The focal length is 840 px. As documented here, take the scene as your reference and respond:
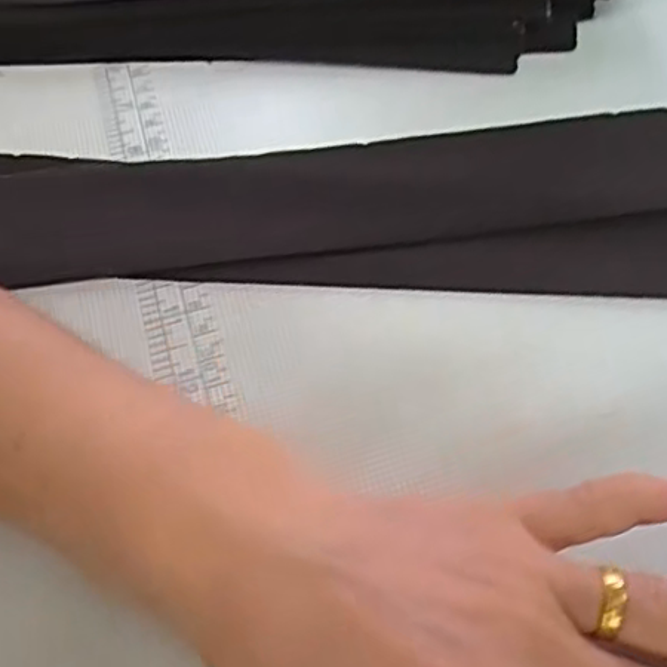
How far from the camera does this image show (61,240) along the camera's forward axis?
288mm

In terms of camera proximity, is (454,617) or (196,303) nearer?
(454,617)

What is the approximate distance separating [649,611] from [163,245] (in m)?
0.19

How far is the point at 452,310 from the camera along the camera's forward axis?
0.27 meters

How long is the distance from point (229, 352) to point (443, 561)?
0.11 meters

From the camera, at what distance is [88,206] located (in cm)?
29.8

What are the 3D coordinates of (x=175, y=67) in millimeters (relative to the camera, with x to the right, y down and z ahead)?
(-64, -107, 339)

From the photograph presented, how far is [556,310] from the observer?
0.857 ft

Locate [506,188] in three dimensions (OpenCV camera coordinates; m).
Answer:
(0.060, -0.050, 0.290)

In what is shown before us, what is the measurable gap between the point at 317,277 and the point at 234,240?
3.3 centimetres

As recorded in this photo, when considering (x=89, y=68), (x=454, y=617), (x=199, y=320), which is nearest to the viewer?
(x=454, y=617)

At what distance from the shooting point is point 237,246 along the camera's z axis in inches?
11.21

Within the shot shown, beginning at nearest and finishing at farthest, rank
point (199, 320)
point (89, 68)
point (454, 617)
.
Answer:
point (454, 617) → point (199, 320) → point (89, 68)

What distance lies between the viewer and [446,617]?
180mm

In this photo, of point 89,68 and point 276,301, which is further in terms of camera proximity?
point 89,68

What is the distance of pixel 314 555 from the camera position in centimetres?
19.0

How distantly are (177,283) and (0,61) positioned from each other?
0.14 m

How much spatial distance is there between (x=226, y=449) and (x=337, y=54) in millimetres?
187

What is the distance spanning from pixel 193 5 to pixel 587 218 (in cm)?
17.5

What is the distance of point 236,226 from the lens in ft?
0.95

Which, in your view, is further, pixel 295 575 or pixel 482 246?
pixel 482 246

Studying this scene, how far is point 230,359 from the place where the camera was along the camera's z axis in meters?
0.27

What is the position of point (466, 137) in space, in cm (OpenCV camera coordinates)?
(4.9, -7.3, 30.8)
